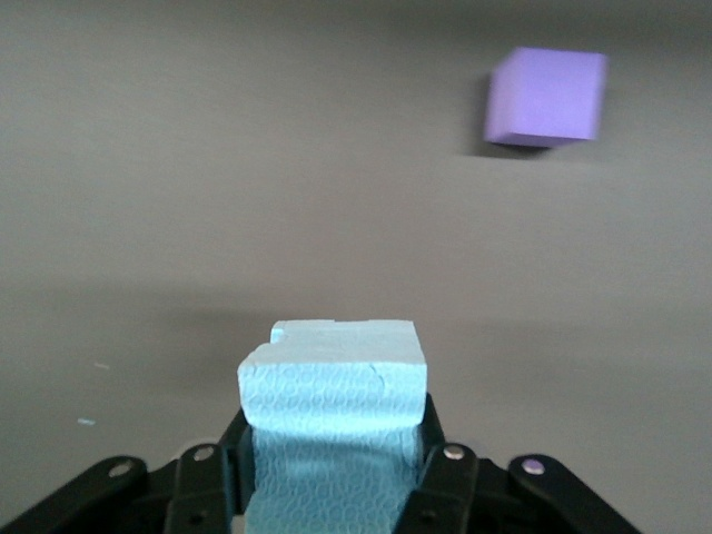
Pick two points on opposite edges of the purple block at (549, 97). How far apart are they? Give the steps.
Actual size ≈ 8.5 cm
Edge pixels: (488, 93), (600, 102)
Apparent size = √((600 − 488)² + (102 − 93)²) = 112 px
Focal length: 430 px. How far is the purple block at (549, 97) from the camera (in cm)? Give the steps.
Distance from the camera = focal length × actual size ÷ apparent size = 430 × 8.5 ÷ 112 = 32.6 cm
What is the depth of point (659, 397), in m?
0.409
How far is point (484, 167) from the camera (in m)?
0.374
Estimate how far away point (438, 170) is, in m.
0.374
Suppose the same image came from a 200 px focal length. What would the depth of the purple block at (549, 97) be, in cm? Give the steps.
Distance from the camera = focal length × actual size ÷ apparent size = 200 × 8.5 ÷ 112 = 15.2 cm
